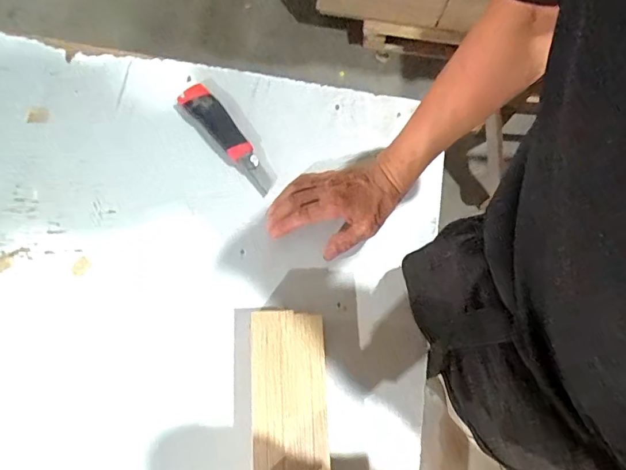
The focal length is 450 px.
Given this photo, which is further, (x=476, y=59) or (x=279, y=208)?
(x=279, y=208)

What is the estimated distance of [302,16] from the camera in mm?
2184

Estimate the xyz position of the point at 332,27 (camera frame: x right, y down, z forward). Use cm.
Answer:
(7.4, -80.1, 173.3)

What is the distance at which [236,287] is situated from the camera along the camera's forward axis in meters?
0.547

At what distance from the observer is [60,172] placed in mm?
573

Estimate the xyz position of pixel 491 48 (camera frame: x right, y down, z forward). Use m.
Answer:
(0.170, -0.177, 0.426)

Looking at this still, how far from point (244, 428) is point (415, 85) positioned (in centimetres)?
158.9

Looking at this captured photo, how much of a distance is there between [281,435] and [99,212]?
344mm

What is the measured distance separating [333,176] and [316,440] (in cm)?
29.5

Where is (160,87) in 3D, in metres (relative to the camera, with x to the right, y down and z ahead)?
(-0.211, -0.204, 0.622)

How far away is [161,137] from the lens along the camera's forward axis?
598mm

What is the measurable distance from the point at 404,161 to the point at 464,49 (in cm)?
12.9

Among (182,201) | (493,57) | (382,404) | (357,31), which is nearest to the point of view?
(493,57)

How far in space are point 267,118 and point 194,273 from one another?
23.0 centimetres

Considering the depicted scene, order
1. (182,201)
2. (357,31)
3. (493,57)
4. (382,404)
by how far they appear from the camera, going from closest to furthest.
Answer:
1. (493,57)
2. (382,404)
3. (182,201)
4. (357,31)

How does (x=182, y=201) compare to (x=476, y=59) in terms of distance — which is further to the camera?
(x=182, y=201)

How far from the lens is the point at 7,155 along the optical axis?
581 mm

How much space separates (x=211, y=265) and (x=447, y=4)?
145.4cm

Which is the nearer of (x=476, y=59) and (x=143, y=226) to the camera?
(x=476, y=59)

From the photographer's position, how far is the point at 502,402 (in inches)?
15.00

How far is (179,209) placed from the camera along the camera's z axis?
0.557 metres

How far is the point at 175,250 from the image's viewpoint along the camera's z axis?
543mm

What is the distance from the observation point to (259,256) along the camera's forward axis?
1.800ft
